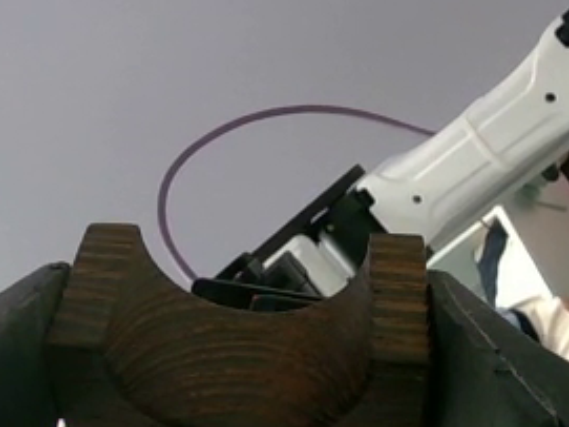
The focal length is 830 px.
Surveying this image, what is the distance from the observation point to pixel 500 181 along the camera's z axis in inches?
21.57

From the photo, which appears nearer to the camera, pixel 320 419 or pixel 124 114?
pixel 320 419

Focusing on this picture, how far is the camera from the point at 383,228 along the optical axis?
1.977ft

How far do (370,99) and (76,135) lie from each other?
307mm

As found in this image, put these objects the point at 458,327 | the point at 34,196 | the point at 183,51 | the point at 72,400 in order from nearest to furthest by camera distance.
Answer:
the point at 458,327 → the point at 72,400 → the point at 183,51 → the point at 34,196

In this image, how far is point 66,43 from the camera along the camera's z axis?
784 mm

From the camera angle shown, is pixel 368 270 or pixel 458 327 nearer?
pixel 458 327

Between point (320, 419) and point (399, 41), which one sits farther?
point (399, 41)

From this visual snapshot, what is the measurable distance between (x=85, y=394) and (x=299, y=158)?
2.499 ft

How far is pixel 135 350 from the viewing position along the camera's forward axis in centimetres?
13.3

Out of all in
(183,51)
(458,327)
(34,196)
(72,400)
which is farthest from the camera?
(34,196)

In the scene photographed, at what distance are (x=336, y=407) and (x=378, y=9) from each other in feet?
2.315

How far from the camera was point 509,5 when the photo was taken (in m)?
0.804

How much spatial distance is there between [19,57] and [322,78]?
0.979ft

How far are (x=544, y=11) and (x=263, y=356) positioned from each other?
2.485ft

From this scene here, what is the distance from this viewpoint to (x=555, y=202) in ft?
3.596

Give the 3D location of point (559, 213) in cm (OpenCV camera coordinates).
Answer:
(35.7, -0.1, 107.5)

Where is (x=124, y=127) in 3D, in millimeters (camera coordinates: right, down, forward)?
(-165, -89, 847)

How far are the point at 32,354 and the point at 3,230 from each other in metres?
0.844

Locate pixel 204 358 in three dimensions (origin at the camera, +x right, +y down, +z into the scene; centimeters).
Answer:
(-1.3, 2.3, 13.4)

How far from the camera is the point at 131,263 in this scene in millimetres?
139

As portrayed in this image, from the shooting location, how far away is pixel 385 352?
0.124 meters

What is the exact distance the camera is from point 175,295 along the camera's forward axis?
14.0 centimetres
